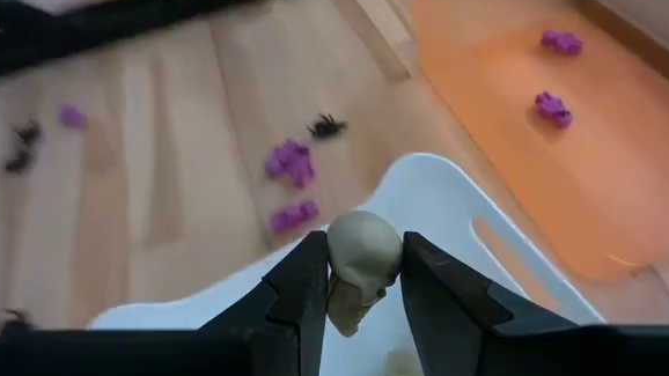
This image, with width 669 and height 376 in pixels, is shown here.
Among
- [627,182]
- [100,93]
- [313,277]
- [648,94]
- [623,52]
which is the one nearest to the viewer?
[313,277]

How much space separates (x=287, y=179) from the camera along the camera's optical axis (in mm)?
294

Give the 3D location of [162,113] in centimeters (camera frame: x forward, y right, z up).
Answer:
(35.5, -16.1, 7.0)

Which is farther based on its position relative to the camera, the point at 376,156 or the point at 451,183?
the point at 376,156

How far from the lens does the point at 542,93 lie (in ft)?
0.987

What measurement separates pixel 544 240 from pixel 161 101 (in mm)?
349

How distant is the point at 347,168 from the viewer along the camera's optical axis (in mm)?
293

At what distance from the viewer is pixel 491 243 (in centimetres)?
19.0

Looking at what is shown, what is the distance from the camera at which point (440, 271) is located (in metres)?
0.080

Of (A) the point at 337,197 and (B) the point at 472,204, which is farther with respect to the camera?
(A) the point at 337,197

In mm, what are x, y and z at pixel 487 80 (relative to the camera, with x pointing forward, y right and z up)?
(326, 133, 93)

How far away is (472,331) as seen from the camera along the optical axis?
6.4 cm

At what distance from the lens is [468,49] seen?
35.1cm

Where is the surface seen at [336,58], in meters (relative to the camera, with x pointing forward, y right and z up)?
(0.369, 0.002, 0.126)

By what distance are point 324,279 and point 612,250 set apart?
0.231 meters

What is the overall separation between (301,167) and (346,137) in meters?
0.049

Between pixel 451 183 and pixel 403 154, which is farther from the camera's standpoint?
pixel 403 154

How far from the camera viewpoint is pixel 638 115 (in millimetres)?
288

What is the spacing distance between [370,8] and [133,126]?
0.888ft

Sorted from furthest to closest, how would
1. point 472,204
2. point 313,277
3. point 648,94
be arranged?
point 648,94 → point 472,204 → point 313,277

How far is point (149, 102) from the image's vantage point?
1.203 feet

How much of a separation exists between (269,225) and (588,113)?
26.3cm

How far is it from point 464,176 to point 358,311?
0.343 ft
